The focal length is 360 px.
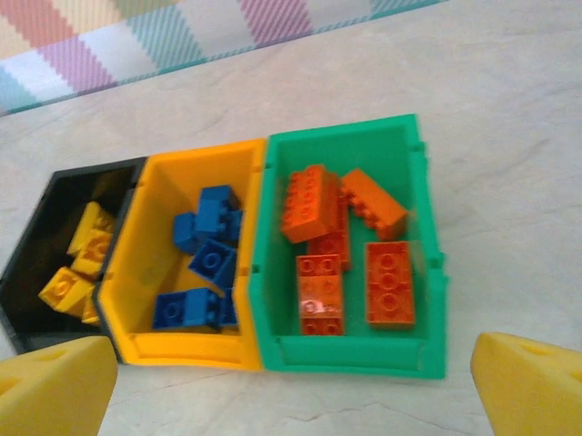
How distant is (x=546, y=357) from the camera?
0.074 m

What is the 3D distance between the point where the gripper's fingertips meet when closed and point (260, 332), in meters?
0.150

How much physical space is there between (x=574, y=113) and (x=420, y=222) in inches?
8.58

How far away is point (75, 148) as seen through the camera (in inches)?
20.91

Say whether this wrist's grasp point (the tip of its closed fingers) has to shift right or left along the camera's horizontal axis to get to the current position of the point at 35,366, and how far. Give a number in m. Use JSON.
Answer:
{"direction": "left", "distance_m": 0.054}

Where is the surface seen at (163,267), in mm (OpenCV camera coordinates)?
(-113, 44, 326)

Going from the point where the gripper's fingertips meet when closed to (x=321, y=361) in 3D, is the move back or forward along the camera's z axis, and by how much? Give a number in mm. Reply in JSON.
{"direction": "forward", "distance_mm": 138}

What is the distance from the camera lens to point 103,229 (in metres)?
0.390

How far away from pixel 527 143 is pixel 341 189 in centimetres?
17.2

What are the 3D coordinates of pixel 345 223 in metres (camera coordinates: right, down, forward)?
(0.048, 0.004, 0.296)

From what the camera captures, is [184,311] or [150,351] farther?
[184,311]

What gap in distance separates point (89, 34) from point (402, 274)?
0.580 m

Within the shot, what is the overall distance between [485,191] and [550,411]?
273 mm

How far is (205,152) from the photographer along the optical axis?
0.317 meters

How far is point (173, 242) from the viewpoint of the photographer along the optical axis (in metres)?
0.344

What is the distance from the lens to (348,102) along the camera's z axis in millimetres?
407

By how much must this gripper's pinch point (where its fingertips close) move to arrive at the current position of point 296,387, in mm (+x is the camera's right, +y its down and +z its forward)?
(6, 93, 177)

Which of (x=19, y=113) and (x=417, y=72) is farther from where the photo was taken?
(x=19, y=113)

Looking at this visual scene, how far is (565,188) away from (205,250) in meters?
0.300

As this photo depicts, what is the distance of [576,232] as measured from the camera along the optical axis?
26.6 cm

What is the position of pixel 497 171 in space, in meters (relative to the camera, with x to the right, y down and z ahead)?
(0.184, -0.042, 0.309)

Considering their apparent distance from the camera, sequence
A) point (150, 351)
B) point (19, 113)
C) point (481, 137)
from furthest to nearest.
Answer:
1. point (19, 113)
2. point (481, 137)
3. point (150, 351)

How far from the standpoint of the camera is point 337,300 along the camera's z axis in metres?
0.259

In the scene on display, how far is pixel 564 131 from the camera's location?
1.016ft

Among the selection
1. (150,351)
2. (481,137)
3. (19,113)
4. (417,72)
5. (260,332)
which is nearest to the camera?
(260,332)

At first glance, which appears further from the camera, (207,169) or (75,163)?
(75,163)

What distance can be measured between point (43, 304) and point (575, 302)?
0.442 m
